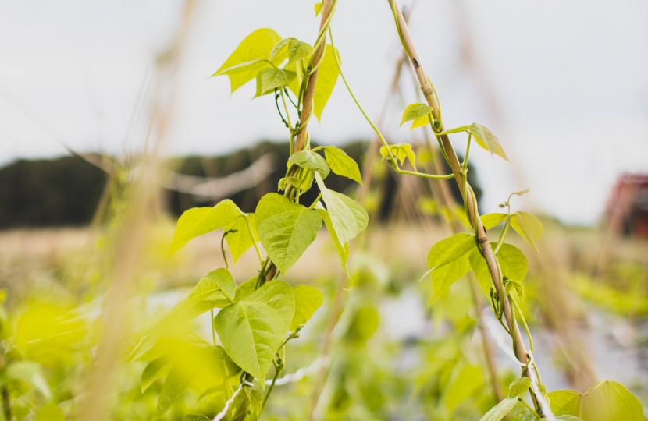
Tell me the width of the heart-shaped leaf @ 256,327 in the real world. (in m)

0.065 m.

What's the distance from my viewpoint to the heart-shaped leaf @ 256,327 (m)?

0.439 m.

